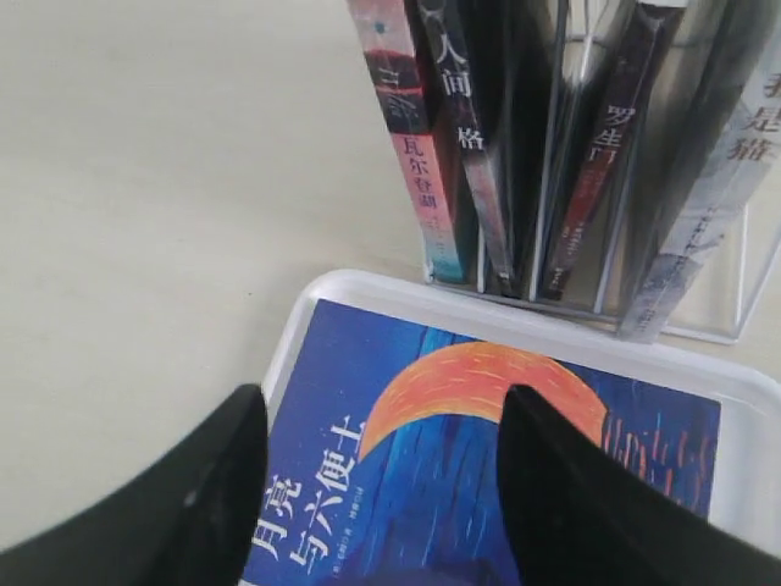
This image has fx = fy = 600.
Looking at the image, is the grey-white-spined book at <720, 171> situated on the gripper's left or right?
=> right
Tell me which way, left or right, the TCP should go for the red-and-teal-spined book at <415, 147>.
=> right
I'd like the distance from the camera to the red-and-teal-spined book at <415, 147>. (in centimetres)
=> 22.8
